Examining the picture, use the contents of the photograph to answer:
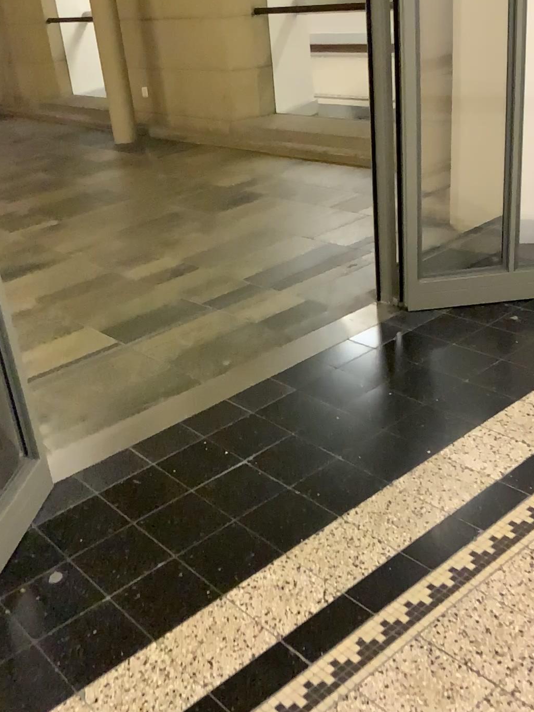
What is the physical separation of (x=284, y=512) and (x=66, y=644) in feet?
2.22

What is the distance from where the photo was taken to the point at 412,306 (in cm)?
333

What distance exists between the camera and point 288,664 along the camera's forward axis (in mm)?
1788

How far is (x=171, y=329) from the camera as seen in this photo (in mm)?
3434

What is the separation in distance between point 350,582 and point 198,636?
15.1 inches

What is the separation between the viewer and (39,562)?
2.15 meters

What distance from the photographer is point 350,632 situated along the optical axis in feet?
6.07

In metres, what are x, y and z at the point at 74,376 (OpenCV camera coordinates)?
(-0.73, 0.08, 3.11)

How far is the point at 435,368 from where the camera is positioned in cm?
288

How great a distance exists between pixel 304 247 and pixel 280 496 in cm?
211

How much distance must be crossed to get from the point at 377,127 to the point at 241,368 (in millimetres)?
1044

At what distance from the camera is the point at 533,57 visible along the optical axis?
357cm

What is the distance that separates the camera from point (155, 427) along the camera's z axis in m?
2.72

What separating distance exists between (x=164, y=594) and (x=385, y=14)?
2.12 meters

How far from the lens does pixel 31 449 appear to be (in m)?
2.41

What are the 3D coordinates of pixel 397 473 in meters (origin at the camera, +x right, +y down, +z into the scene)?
(0.37, 0.33, 2.37)

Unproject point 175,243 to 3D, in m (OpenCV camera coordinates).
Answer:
(-0.50, -0.61, 4.48)
